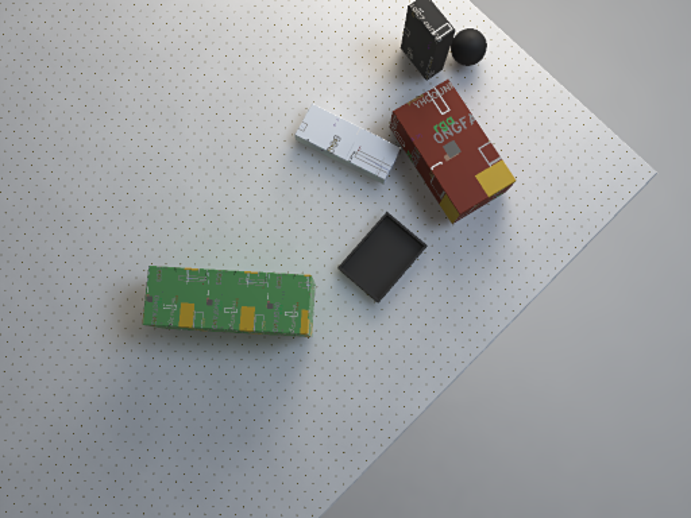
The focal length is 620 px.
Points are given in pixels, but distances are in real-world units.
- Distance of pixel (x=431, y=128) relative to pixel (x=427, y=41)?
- 10 centimetres.
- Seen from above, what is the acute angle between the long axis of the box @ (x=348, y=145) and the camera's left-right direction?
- 28°.
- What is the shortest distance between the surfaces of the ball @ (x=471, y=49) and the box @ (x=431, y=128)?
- 4 centimetres.
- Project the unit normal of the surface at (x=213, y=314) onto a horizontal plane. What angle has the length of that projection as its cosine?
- 90°.
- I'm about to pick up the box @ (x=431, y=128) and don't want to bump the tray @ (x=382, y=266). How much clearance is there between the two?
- 4 centimetres.
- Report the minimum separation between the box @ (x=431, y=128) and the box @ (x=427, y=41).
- 3 centimetres.
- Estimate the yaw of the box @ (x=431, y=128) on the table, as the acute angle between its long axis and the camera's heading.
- 31°.
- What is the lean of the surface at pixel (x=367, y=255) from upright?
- 90°.
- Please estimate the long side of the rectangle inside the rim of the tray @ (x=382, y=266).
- 8 centimetres.
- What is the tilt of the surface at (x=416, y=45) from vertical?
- 0°.
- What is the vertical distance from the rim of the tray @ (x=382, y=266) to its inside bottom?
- 1 centimetre.
